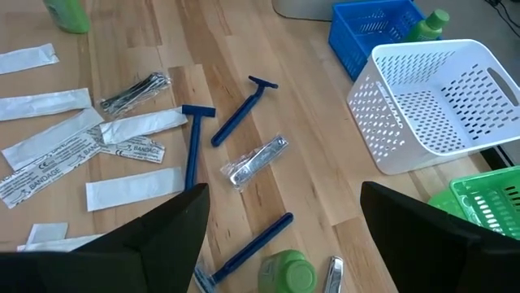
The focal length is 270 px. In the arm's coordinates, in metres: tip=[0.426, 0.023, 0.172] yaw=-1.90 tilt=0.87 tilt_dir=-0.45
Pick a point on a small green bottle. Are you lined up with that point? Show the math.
Small green bottle: pixel (426, 31)
Going straight down, the gripper lands at: (251, 249)
Error right in the picture ≈ 0.227 m
Error up in the picture ≈ 0.279 m
Picture right, in the arm's axes = (cos(yaw), sin(yaw)) = (cos(-1.90), sin(-1.90)) = (-0.323, -0.946)
Picture up, in the arm's axes = (-sin(yaw), cos(yaw)) = (0.946, -0.323)
Move = error right × picture right + error up × picture up = 0.227 × (-0.323, -0.946) + 0.279 × (0.946, -0.323) = (0.191, -0.305) m
New position = tip + move = (0.426, 0.023) + (0.191, -0.305) = (0.617, -0.282) m
Length of the move = √(0.191² + (-0.305)²) = 0.360 m
Lined up (within 0.02 m)? 0.360 ≥ 0.02, so no
